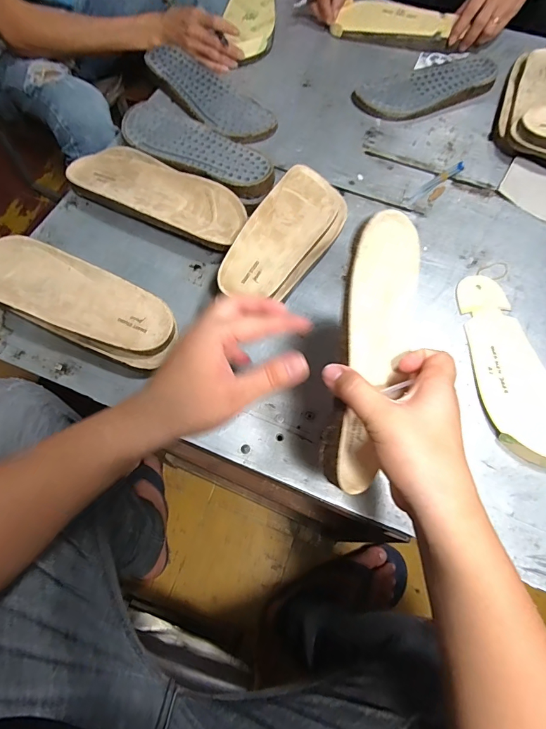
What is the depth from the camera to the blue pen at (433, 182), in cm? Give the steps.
Edge pixels: (409, 201), (463, 162)
Actual span across the line of sight ≈ 10.8 cm
Span in pixels = √((463 − 409)² + (201 − 162)²) = 67 px
Focal length ≈ 390 px
Depth = focal length × actual span / span in pixels = 390 × 10.8 / 67 = 62.9 cm
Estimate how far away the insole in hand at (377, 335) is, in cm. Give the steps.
Edge pixels: (393, 209), (352, 495)
Actual span across the line of sight ≈ 27.4 cm
Span in pixels = √((393 − 352)² + (495 − 209)²) = 289 px
Depth = focal length × actual span / span in pixels = 390 × 27.4 / 289 = 37.0 cm
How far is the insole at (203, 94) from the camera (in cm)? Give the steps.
Edge pixels: (145, 53), (268, 137)
Actual span across the line of sight ≈ 26.4 cm
Span in pixels = √((268 − 145)² + (137 − 53)²) = 149 px
Depth = focal length × actual span / span in pixels = 390 × 26.4 / 149 = 69.1 cm
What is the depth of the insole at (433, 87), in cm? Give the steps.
Edge pixels: (356, 107), (497, 68)
Actual span across the line of sight ≈ 26.6 cm
Span in pixels = √((497 − 356)² + (107 − 68)²) = 146 px
Depth = focal length × actual span / span in pixels = 390 × 26.6 / 146 = 71.1 cm
